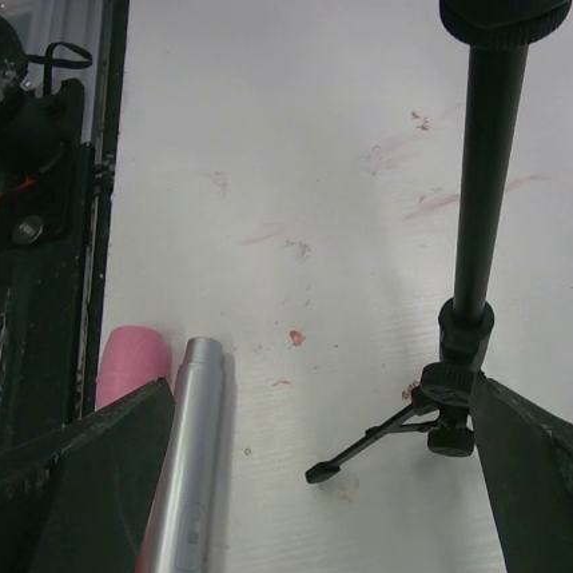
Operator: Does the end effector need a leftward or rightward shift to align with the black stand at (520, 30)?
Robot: Right
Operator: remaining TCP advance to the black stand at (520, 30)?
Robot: Roughly 0.02 m
